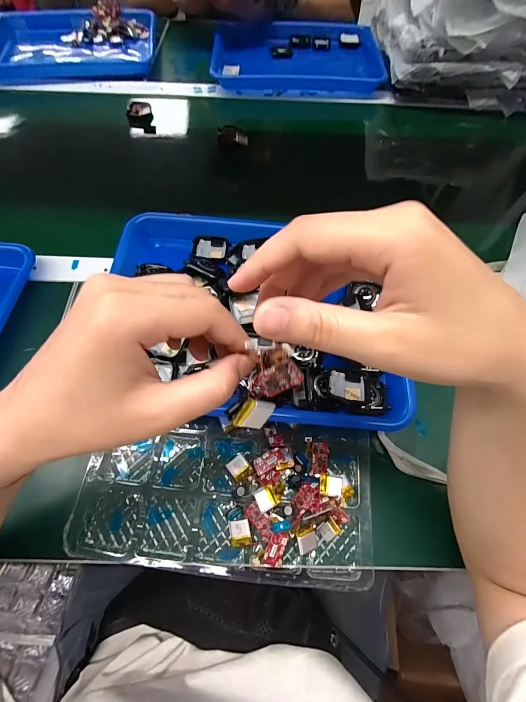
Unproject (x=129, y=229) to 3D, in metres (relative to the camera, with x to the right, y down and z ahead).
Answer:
(-0.157, -0.142, 0.374)

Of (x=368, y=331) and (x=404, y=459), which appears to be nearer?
(x=368, y=331)

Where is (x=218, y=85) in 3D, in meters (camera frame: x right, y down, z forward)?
(-0.084, -0.500, 0.600)

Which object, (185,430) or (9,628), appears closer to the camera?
(185,430)

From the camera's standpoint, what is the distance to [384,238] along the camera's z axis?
115mm

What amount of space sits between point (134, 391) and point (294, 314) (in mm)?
75

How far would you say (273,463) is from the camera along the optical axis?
0.298 meters

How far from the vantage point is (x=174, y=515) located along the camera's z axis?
0.290 m

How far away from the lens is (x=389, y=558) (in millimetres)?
277

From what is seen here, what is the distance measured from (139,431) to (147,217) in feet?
1.099

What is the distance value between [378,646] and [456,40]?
0.907 metres

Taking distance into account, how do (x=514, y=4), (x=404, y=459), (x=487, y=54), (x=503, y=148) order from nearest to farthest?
1. (x=404, y=459)
2. (x=514, y=4)
3. (x=487, y=54)
4. (x=503, y=148)

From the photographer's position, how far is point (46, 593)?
68.2cm

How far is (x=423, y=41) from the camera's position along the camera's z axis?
53.0 cm

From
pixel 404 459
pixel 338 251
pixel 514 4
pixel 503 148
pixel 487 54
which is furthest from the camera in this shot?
pixel 503 148

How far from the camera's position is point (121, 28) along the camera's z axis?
679 mm

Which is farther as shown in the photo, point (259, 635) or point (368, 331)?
point (259, 635)

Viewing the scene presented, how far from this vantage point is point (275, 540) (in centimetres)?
27.5

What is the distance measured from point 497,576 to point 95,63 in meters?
1.055

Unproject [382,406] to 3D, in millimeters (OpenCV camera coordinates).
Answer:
(118, 55, 314)

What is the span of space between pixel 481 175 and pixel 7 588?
138.3 centimetres

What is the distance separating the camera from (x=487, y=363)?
0.125 m

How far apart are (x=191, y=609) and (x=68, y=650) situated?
21.3 centimetres
